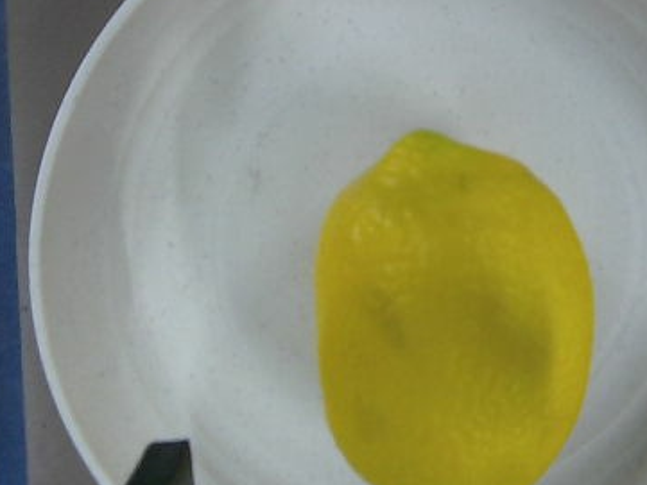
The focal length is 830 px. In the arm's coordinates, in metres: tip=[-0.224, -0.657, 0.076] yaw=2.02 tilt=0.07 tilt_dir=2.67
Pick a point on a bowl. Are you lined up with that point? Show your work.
Bowl: at (493, 2)
Spot straight below the gripper: (437, 441)
Error right in the picture ≈ 0.022 m
Error up in the picture ≈ 0.092 m
Picture right, in the arm's axes = (cos(yaw), sin(yaw)) = (cos(2.02), sin(2.02)) = (-0.434, 0.901)
Picture up, in the arm's axes = (-sin(yaw), cos(yaw)) = (-0.901, -0.434)
Move = error right · picture right + error up · picture up = 0.022 · (-0.434, 0.901) + 0.092 · (-0.901, -0.434) = (-0.092, -0.020) m
Goal = tip + move = (-0.224, -0.657) + (-0.092, -0.020) = (-0.316, -0.677) m
Distance to move = √((-0.092)² + (-0.020)²) = 0.094 m
Lined up (within 0.02 m)? 0.094 ≥ 0.02, so no
